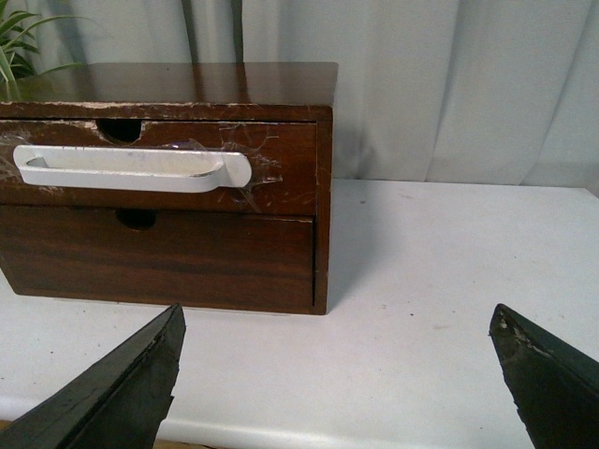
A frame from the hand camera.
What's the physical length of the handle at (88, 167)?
0.199 m
